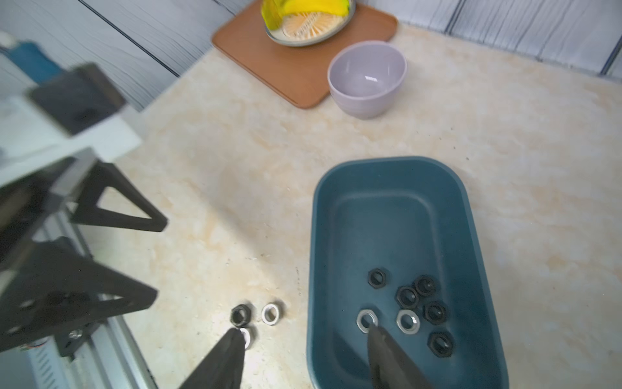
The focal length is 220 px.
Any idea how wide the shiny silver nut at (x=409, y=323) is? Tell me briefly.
Roughly 2.5 cm.
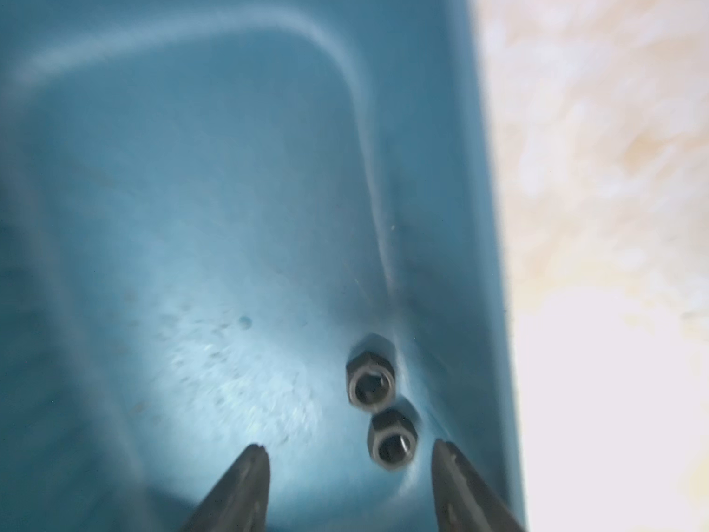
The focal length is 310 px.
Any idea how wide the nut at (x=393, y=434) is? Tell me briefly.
Roughly 2.2 cm.
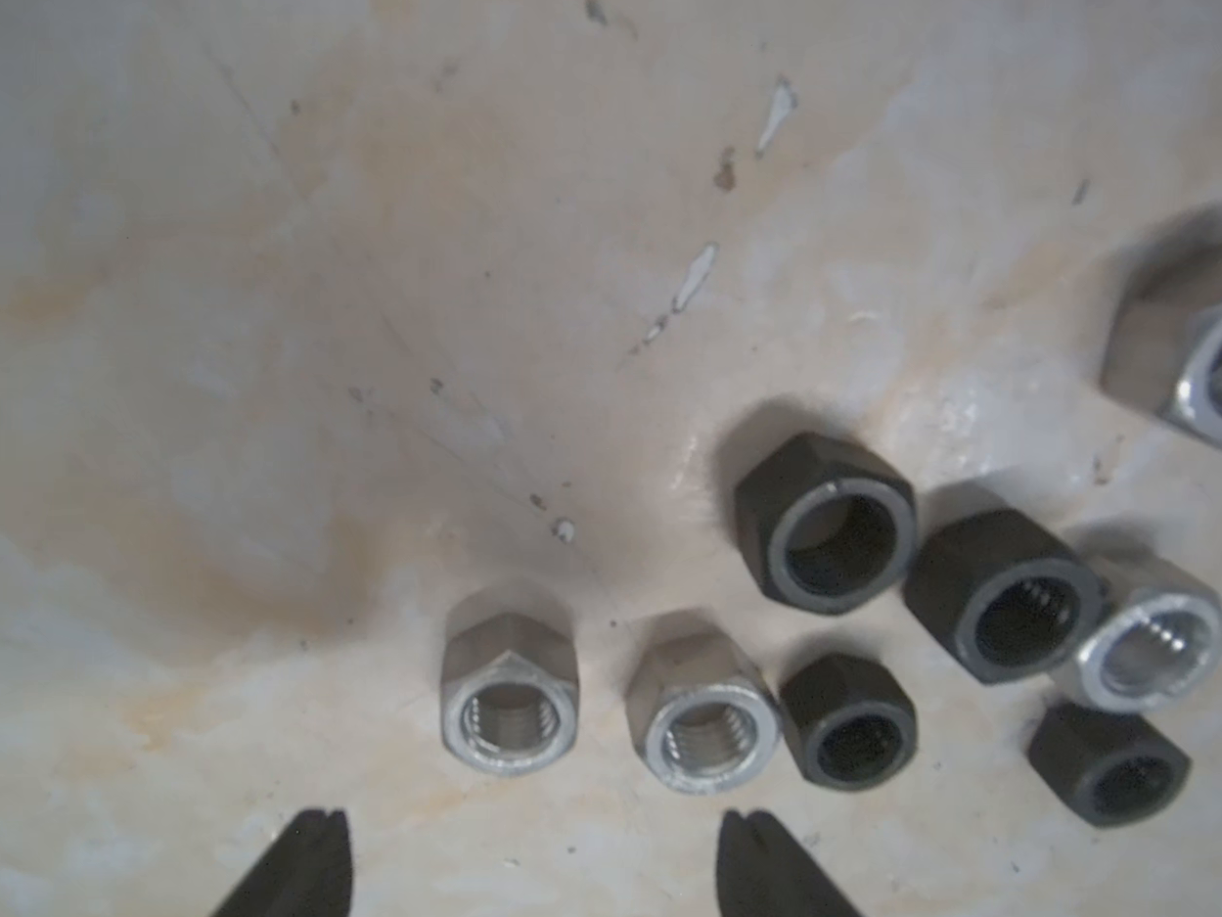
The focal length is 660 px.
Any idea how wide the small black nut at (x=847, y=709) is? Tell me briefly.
Roughly 2.2 cm.
